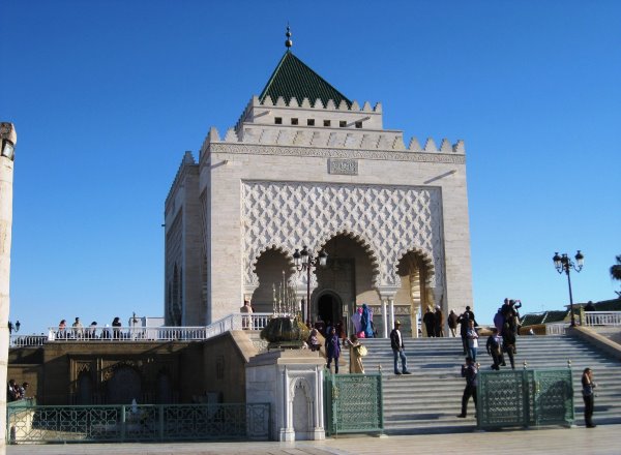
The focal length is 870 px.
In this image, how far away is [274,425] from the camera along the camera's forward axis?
1193 centimetres

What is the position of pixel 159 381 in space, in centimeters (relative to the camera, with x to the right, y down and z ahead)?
(-360, 368, 2073)

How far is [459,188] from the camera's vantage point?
2475 cm

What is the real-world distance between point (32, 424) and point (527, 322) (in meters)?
29.4

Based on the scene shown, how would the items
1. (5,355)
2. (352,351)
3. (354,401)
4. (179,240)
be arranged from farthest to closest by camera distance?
(179,240) → (352,351) → (354,401) → (5,355)

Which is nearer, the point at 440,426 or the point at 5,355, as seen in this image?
the point at 5,355

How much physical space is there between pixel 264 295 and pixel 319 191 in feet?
10.7

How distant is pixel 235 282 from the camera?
22641mm

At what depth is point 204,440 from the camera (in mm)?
12062

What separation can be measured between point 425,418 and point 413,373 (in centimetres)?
231

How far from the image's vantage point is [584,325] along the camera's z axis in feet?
68.6

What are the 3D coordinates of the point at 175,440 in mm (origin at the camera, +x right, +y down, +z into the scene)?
(-1885, 2968, 12094)

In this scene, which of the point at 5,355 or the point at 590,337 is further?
the point at 590,337

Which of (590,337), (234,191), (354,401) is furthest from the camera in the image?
(234,191)

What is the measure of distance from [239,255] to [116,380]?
455cm

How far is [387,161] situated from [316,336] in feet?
31.1

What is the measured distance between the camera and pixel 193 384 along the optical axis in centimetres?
2055

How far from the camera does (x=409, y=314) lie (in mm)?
25078

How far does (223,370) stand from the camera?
699 inches

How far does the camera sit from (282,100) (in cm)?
2598

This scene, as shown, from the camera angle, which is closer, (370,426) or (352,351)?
(370,426)

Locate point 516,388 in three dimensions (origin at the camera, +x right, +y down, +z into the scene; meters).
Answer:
(3.05, 2.38, 12.81)

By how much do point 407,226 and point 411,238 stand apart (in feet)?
1.13
